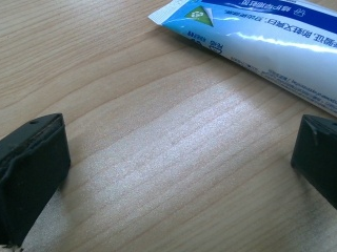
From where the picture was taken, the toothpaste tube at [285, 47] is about 10cm away.
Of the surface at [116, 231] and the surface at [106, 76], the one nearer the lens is the surface at [116, 231].
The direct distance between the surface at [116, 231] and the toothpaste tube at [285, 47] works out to 10cm.
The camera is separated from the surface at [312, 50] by 9cm.
